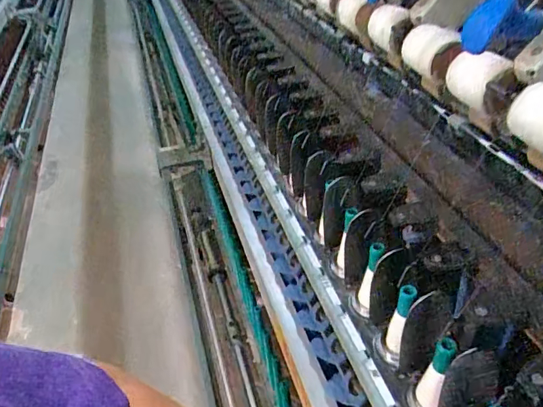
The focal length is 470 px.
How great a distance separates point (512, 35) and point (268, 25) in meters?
0.757

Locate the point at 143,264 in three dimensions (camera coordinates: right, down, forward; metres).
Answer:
(-0.585, 0.280, 2.151)

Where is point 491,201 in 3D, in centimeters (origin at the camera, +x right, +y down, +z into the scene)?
(21.1, -0.2, 45.1)

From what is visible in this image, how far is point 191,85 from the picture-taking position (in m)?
2.213

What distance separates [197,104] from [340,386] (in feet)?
5.724

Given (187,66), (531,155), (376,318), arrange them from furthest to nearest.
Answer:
(187,66) → (376,318) → (531,155)

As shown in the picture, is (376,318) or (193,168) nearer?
(376,318)

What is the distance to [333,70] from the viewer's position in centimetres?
75.1

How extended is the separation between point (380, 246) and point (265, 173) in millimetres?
374

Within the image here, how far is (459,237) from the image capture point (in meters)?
0.478

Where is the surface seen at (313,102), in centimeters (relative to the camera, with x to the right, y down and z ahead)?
(7.3, -17.7, 82.4)

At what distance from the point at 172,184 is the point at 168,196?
9.2 centimetres

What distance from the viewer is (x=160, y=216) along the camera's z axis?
2.007 m

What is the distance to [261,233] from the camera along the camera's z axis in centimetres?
110.4

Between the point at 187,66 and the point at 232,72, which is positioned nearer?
the point at 232,72

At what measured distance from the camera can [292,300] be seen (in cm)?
89.9

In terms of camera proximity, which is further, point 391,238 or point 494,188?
point 391,238

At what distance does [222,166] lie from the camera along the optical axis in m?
1.538

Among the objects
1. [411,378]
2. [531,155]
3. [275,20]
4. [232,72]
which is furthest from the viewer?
[232,72]

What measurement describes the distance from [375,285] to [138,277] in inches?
70.60

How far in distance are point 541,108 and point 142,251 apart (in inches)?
79.11

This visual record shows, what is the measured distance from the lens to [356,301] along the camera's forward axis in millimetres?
600

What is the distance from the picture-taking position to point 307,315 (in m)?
0.865
